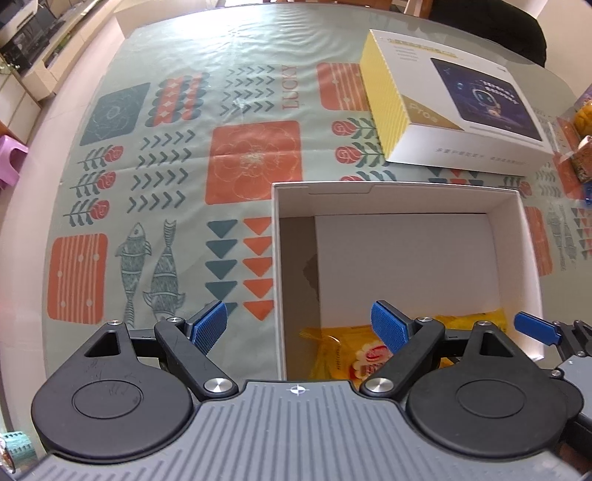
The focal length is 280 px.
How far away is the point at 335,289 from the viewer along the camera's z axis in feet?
0.72

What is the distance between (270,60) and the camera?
11.98 inches

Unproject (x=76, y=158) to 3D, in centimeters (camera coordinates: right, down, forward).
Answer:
(-28.3, -10.2, 25.2)

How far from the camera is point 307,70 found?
301mm

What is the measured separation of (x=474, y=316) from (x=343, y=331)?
0.373ft

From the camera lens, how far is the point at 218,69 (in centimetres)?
29.7

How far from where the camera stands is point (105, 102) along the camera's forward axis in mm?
279

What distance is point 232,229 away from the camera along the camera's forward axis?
0.776ft

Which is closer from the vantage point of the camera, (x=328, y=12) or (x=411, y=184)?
(x=411, y=184)

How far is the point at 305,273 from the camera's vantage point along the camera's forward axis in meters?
0.22

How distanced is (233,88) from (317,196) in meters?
0.19

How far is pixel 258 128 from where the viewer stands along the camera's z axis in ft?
0.88

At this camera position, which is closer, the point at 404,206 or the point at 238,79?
the point at 404,206

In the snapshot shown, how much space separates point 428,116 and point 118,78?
0.42 meters

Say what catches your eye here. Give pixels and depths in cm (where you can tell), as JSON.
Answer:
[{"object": "yellow packet", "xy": [344, 355], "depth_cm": 17.2}, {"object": "purple stool", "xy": [6, 158]}]

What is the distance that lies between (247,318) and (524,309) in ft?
0.83

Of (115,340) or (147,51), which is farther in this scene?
(147,51)

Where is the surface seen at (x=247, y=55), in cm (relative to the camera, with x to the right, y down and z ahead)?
(-7.0, -24.7, 30.7)
